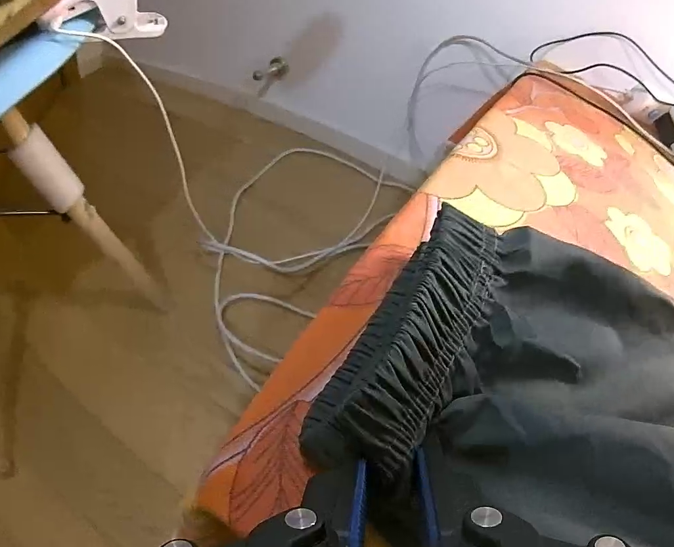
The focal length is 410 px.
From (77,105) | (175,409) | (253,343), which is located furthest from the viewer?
(77,105)

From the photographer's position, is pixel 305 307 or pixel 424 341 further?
pixel 305 307

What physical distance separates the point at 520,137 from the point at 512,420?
25.7cm

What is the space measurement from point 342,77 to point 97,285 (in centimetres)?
56.0

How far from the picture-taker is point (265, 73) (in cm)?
77.3

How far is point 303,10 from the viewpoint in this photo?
0.649 metres

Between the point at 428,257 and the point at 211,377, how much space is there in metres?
0.436

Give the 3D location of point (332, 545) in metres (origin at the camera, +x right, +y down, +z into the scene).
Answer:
(-0.002, 0.051, 0.065)

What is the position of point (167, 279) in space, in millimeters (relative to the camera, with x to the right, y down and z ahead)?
(-262, 2, 588)

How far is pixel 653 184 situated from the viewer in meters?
0.300

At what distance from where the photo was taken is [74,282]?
0.568 metres

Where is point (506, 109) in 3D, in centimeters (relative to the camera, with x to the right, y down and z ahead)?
(14.7, -15.6, 32.6)

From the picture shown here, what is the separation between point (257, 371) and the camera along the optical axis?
514mm

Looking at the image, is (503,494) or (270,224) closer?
(503,494)

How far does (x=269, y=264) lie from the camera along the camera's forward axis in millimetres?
617

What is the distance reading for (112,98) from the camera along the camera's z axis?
921 mm

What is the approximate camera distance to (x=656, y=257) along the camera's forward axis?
228 millimetres

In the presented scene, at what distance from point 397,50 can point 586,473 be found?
682 mm

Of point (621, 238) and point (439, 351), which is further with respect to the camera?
point (621, 238)

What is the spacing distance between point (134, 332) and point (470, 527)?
56.6 cm

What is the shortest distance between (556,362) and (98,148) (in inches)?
38.04

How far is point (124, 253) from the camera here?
46.3cm

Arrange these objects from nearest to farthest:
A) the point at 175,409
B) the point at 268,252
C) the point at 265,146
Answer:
the point at 175,409 → the point at 268,252 → the point at 265,146
